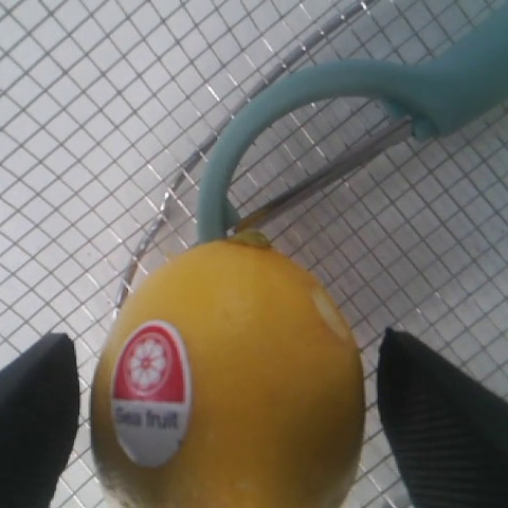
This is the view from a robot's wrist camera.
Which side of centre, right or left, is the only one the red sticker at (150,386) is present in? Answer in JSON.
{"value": "left"}
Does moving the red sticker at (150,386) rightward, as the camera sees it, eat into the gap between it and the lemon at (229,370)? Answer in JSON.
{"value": "yes"}
